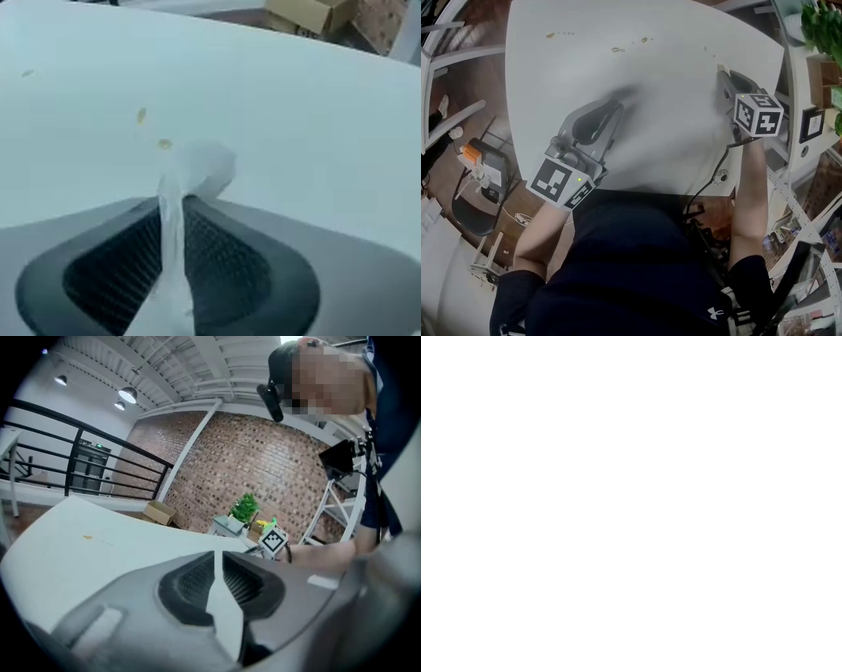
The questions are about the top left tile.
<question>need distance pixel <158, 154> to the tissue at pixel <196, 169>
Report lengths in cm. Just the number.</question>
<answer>2.5</answer>
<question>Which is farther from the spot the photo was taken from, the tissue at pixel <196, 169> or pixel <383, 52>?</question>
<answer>pixel <383, 52></answer>
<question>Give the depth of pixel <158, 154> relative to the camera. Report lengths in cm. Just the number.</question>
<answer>14.5</answer>
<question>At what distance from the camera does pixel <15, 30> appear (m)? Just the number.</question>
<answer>0.243</answer>
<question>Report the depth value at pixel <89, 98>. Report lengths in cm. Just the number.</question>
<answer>16.1</answer>
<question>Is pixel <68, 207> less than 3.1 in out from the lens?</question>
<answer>no</answer>
